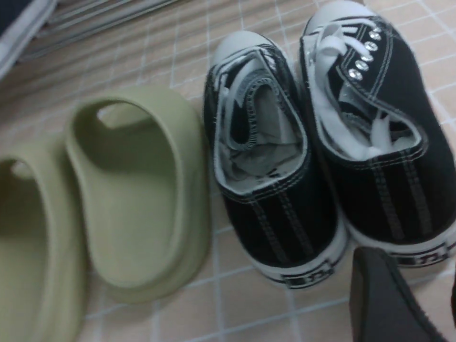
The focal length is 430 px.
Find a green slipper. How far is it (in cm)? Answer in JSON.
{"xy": [136, 149], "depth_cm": 41.3}
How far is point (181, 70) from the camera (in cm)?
52.3
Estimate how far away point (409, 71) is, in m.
0.241
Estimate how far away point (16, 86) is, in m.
0.713
